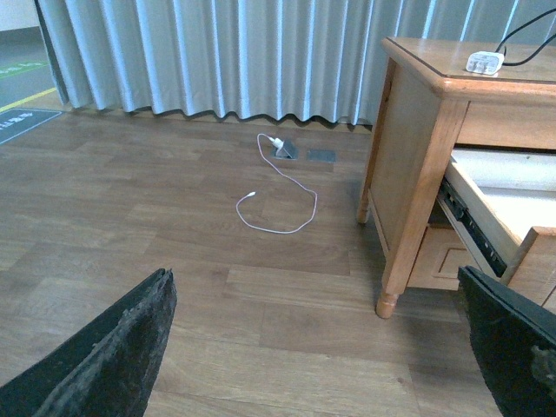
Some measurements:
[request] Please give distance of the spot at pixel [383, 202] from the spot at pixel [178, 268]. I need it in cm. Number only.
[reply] 53.3
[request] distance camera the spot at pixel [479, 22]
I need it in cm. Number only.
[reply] 141.1
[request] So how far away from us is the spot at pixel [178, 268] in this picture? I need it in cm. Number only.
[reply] 88.6
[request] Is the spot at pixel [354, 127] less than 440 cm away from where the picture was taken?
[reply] yes
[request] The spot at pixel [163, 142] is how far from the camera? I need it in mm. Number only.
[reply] 1577
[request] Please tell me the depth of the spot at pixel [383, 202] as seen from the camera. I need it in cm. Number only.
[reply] 81.0
